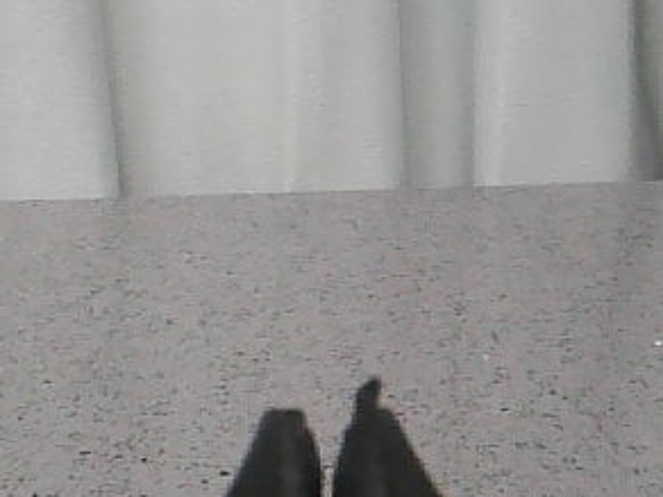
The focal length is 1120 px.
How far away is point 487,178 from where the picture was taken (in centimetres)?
63.6

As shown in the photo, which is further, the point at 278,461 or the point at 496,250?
the point at 496,250

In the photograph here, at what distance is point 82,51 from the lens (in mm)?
585

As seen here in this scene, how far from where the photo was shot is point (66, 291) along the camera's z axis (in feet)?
1.63

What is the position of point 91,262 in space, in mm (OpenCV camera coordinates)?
(-112, 6, 525)

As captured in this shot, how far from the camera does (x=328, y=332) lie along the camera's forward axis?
1.510 ft

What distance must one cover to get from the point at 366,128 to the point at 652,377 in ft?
0.78

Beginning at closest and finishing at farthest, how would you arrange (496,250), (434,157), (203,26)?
(496,250) < (203,26) < (434,157)

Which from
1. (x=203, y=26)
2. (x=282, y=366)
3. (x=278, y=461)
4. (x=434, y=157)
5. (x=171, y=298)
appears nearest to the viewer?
(x=278, y=461)

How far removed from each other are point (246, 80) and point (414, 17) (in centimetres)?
10.0

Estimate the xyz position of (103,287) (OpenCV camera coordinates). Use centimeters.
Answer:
(-10.1, 1.7, 49.8)

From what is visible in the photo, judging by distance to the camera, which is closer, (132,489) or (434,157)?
(132,489)

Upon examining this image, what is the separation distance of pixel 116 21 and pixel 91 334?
0.717 feet

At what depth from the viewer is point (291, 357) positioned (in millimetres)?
439

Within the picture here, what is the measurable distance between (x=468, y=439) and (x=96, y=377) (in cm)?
14.1

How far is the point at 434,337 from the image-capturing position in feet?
1.50

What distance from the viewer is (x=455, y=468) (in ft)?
1.21

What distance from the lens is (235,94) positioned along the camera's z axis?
0.61 metres

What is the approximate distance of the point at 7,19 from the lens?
0.57 metres

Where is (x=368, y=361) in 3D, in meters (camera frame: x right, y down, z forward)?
(0.014, 0.044, 0.436)

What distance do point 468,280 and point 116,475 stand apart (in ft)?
0.67

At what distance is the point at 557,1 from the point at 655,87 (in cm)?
8.8

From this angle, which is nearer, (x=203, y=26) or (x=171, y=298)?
(x=171, y=298)
